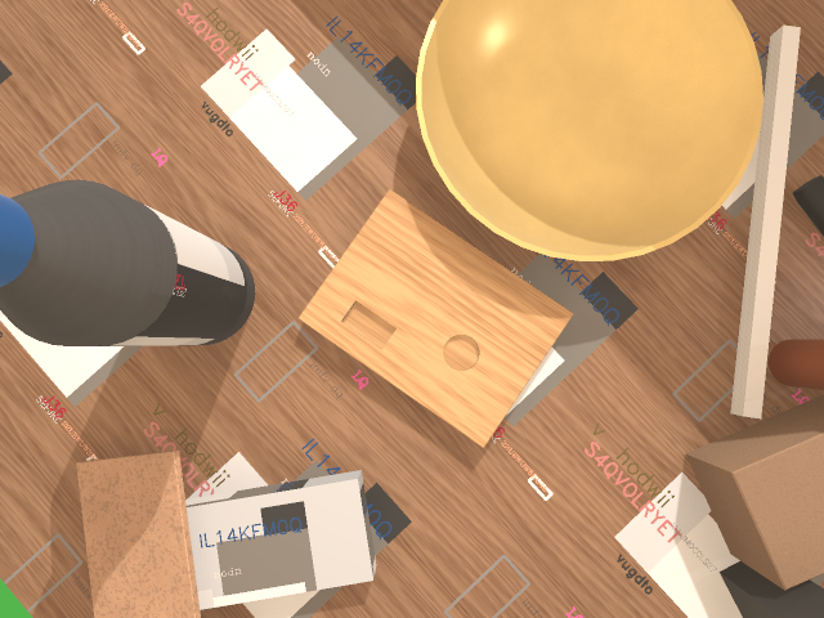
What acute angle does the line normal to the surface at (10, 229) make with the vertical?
90°
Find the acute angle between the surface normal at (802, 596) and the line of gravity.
90°
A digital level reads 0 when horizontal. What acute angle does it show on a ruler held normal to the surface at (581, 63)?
88°
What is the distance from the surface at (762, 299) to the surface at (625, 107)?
5.6 in
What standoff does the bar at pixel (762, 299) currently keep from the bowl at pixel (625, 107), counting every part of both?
1.6 in
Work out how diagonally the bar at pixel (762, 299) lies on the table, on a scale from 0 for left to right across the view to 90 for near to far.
82°
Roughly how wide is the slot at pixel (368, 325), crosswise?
0.6 in
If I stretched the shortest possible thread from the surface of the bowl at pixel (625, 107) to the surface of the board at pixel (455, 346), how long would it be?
0.8 in
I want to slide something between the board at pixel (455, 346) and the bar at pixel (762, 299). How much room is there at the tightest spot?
4.1 in
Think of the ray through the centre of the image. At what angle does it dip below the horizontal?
86°
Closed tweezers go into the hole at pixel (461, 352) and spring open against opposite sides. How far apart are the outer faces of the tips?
0.8 in
